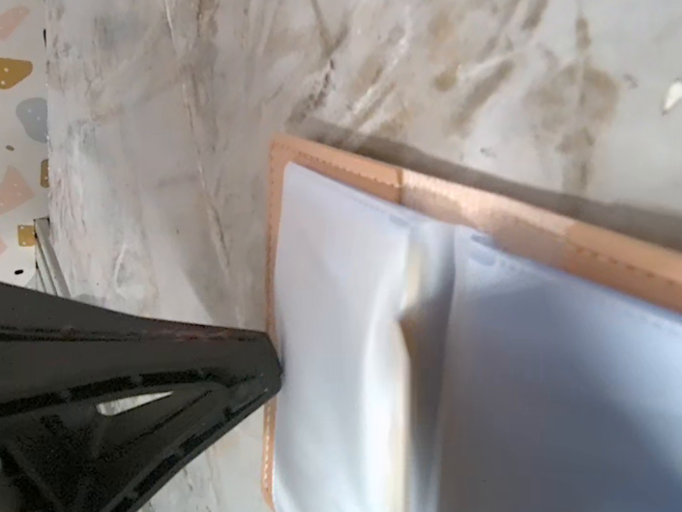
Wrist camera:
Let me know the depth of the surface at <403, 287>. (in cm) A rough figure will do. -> Approx. 13 centimetres.
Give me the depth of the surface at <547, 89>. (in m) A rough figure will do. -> Approx. 0.10 metres.
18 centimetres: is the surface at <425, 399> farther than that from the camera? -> No.
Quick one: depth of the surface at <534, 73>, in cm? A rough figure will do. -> Approx. 10 centimetres.
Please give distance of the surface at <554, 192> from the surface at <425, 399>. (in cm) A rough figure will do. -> Approx. 5 centimetres.
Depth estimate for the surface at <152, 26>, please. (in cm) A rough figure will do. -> Approx. 28 centimetres.
